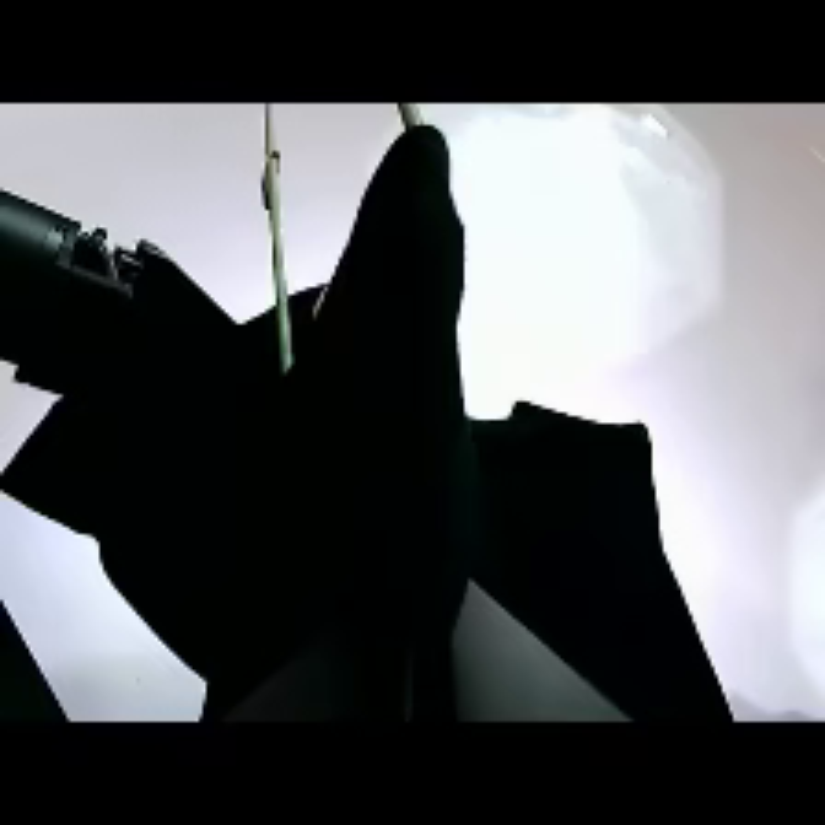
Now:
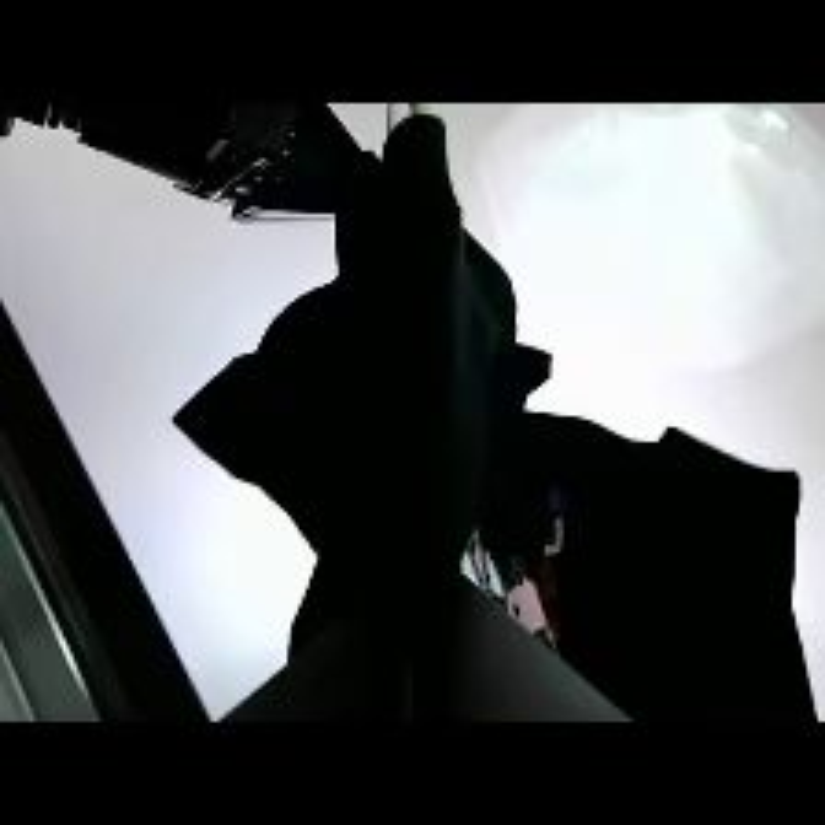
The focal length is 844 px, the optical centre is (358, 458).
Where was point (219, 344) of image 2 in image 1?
hidden
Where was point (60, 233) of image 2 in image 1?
out of view
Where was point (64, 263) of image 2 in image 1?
out of view
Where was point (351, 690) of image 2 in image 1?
on the gripper
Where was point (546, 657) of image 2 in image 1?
on the gripper
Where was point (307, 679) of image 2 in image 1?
on the gripper
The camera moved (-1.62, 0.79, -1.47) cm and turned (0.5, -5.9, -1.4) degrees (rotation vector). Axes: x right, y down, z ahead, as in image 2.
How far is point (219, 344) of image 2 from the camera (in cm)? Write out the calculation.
Match in image 1: hidden, so can't triangulate
Depth ~ 60.2 cm
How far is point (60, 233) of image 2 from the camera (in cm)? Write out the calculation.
Match in image 1: out of view, so can't triangulate
Depth ~ 63.7 cm
